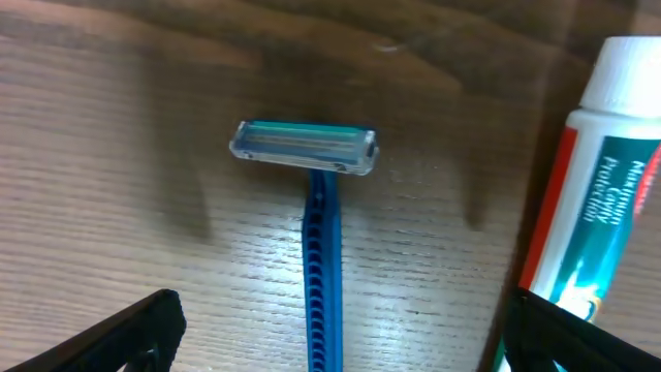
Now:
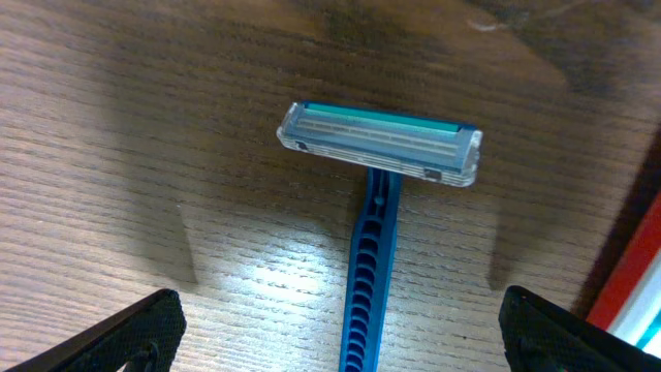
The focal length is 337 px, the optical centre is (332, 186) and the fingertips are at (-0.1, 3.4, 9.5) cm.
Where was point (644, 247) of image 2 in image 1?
[546, 214]
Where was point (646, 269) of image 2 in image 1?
[548, 231]
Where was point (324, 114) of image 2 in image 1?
[264, 128]
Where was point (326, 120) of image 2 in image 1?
[265, 133]
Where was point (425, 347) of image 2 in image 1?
[384, 324]
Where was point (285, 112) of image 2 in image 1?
[236, 129]
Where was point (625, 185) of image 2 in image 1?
[526, 166]
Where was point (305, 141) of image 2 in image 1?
[250, 151]
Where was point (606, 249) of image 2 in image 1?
[524, 224]
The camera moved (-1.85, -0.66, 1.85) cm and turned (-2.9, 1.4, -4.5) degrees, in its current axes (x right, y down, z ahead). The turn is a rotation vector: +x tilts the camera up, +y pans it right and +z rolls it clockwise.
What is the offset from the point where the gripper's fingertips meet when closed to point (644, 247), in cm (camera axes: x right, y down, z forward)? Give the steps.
Same point in image 1: (546, 214)
Lens distortion: small
Corrected for the turn = (546, 214) rotated by (2.9, -1.4, 4.5) degrees = (532, 213)
Shift in x = 532 - 644 = -112 px
Pixels from centre = 532 - 332 = 200 px
Depth = (focal length × move right - pixels from centre × move ahead) / shift = (337 × (-1.85) - 200 × 1.85) / (-112) = (-623.45 - 370) / (-112) = -993.45 / (-112) = 8.9 cm
Right of the camera = (x - centre x) × depth / focal length = (644 - 332) × 8.9 / 337 = 8.2 cm
Down from the camera = (y - centre y) × depth / focal length = (247 - 186) × 8.9 / 337 = 1.6 cm
From the fingertips = (right, down, depth) - fingertips = (8.2, 1.6, 8.9) - (-0.1, 3.4, 9.5) = (8.3, -1.8, -0.6) cm
Between the fingers? no
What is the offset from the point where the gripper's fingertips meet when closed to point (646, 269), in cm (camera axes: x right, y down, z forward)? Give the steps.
Same point in image 1: (548, 231)
Lens distortion: small
Corrected for the turn = (548, 231) rotated by (2.9, -1.4, 4.5) degrees = (532, 229)
Shift in x = 532 - 646 = -114 px
Pixels from centre = 532 - 332 = 200 px
Depth = (focal length × move right - pixels from centre × move ahead) / shift = (337 × (-1.85) - 200 × 1.85) / (-114) = (-623.45 - 370) / (-114) = -993.45 / (-114) = 8.7 cm
Right of the camera = (x - centre x) × depth / focal length = (646 - 332) × 8.7 / 337 = 8.1 cm
Down from the camera = (y - centre y) × depth / focal length = (269 - 186) × 8.7 / 337 = 2.1 cm
From the fingertips = (right, down, depth) - fingertips = (8.1, 2.1, 8.7) - (-0.1, 3.4, 9.5) = (8.2, -1.3, -0.8) cm
Between the fingers? no
